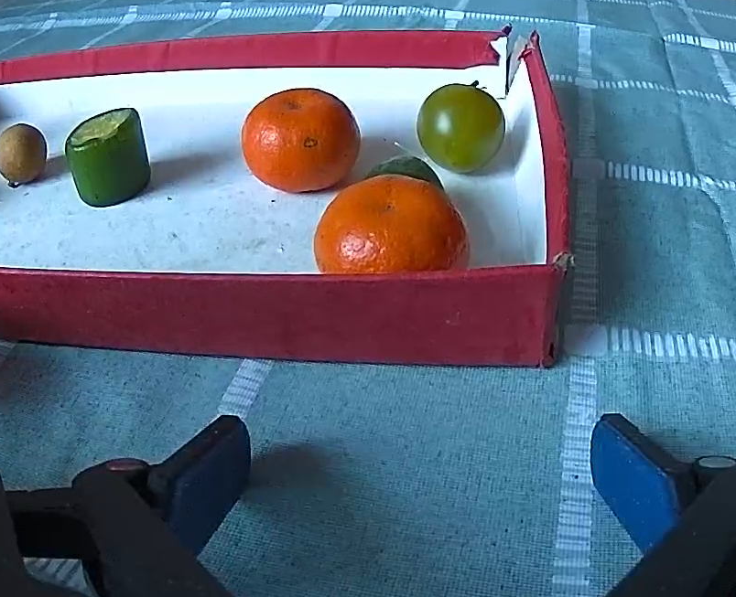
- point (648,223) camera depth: 24 cm.
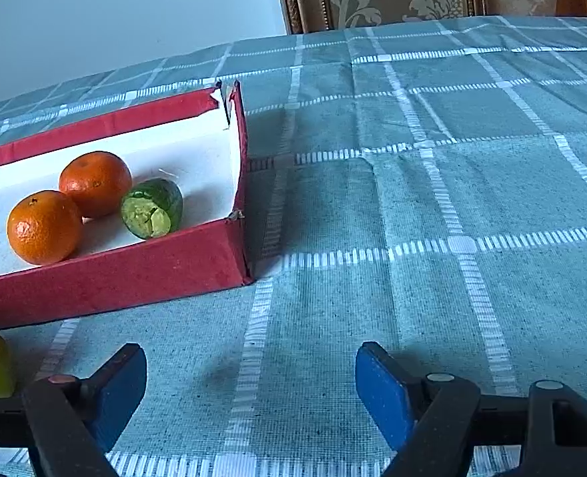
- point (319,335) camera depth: 19 cm.
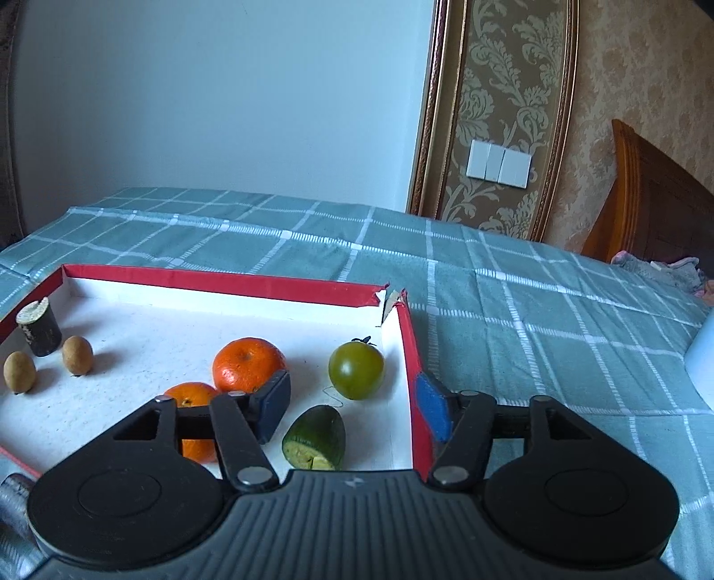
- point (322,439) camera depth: 15 cm.
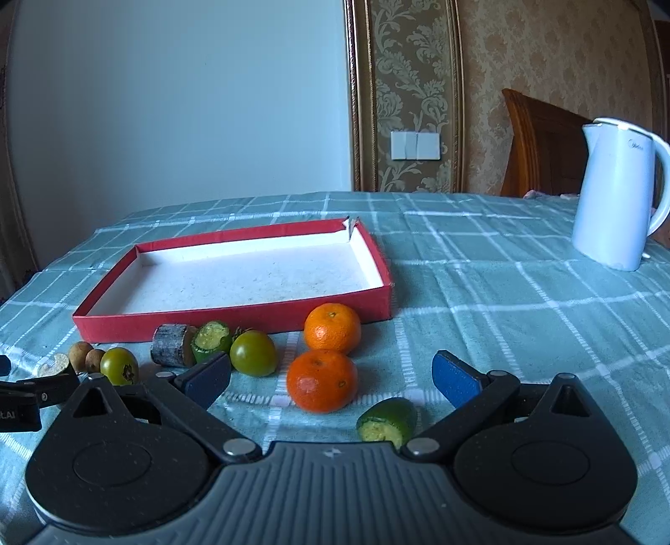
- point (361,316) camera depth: 27 cm.
